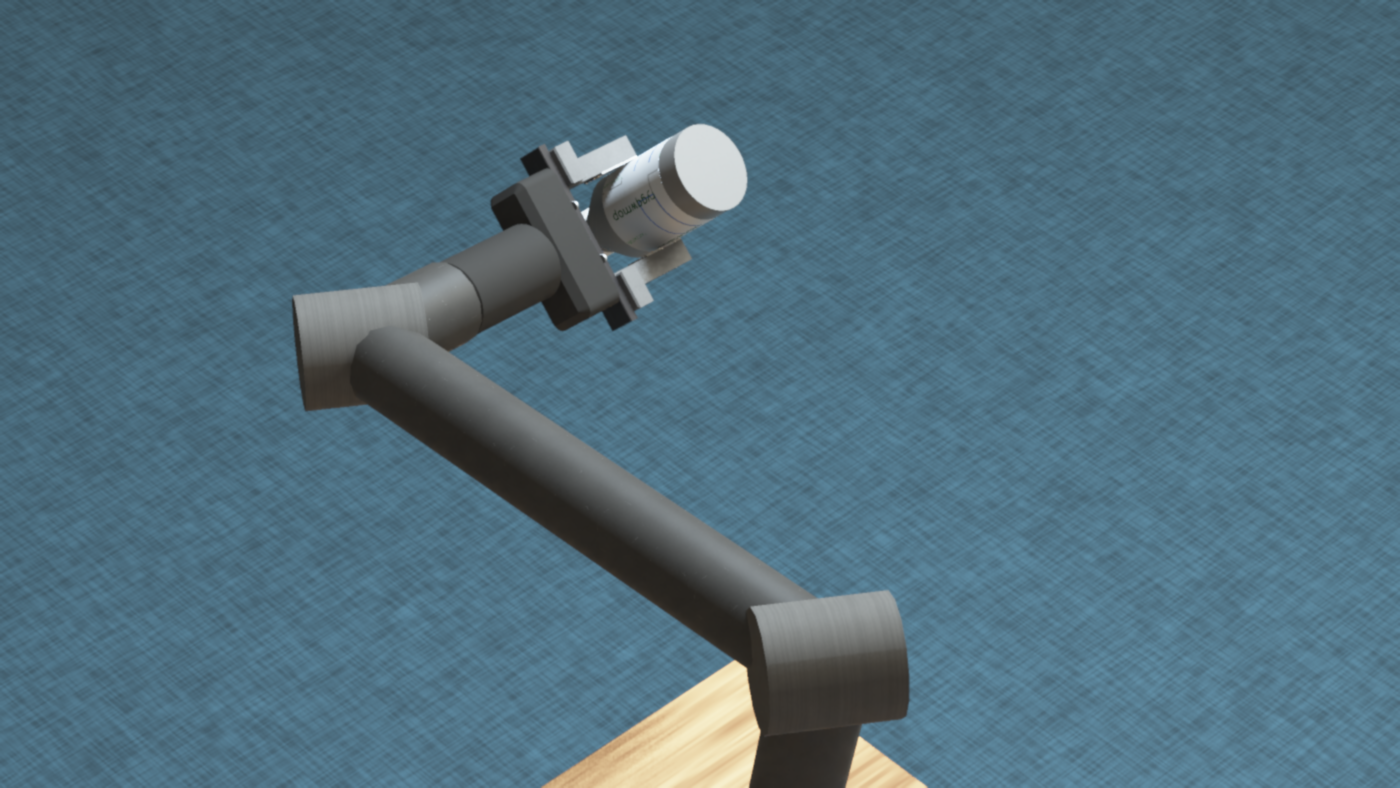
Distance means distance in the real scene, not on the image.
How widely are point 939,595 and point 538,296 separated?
129.8cm

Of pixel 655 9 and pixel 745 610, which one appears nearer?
pixel 745 610

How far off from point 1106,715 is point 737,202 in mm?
1189

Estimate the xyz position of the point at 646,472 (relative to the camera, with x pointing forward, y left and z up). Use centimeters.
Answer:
(355.0, 4.8, -7.1)

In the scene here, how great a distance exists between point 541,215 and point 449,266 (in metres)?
0.078

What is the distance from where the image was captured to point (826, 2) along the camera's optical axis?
4.114 meters

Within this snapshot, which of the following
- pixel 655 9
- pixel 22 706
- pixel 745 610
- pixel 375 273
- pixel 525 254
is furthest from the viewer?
pixel 655 9

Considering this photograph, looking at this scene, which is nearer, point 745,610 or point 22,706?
point 745,610

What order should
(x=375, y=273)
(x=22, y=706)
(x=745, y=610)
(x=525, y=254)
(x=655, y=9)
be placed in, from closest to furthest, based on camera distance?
(x=745, y=610)
(x=525, y=254)
(x=22, y=706)
(x=375, y=273)
(x=655, y=9)

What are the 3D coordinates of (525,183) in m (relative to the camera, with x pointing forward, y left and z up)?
(2.207, 0.098, 0.118)

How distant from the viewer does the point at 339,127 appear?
154.90 inches

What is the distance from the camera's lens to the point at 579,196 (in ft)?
12.651

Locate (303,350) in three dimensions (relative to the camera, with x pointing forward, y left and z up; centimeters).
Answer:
(208.2, 21.0, 2.3)

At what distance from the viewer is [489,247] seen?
217.7 centimetres

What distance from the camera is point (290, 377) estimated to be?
143.37 inches

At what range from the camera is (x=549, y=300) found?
221.9 cm

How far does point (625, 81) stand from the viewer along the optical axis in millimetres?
4002

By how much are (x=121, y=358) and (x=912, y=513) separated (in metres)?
0.754

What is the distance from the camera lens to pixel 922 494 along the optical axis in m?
3.534

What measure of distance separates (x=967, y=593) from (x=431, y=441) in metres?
1.445

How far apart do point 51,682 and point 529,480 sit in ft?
4.707

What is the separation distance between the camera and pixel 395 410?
2.065 meters
